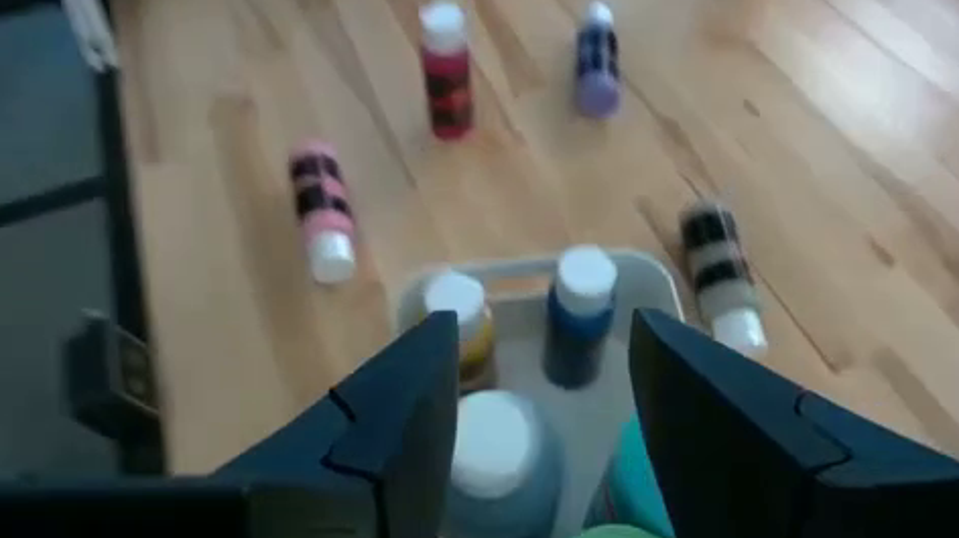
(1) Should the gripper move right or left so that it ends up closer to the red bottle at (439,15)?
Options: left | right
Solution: left
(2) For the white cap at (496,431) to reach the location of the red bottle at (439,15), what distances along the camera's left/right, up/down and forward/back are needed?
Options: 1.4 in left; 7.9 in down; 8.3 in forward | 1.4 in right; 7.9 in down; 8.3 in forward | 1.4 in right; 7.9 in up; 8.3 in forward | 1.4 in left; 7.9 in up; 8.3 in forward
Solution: 1.4 in left; 7.9 in up; 8.3 in forward
